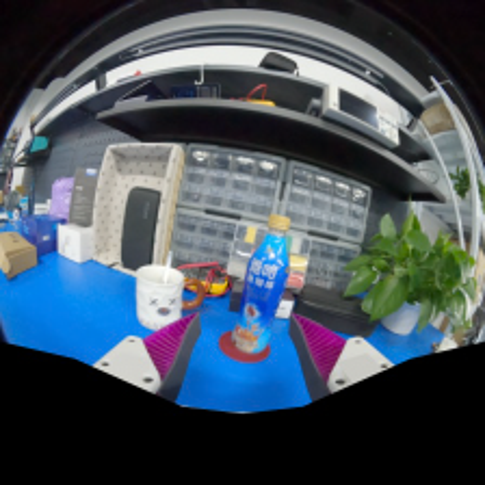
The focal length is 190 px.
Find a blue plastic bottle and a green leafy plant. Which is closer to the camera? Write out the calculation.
Blue plastic bottle: at (267, 273), depth ≈ 23.7 cm
Green leafy plant: at (384, 265), depth ≈ 37.2 cm
Depths: 23.7 < 37.2
Answer: blue plastic bottle
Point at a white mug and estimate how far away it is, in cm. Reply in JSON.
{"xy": [161, 304], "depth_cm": 25.4}
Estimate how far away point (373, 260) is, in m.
0.400
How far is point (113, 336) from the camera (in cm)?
21.4
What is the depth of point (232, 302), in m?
0.395
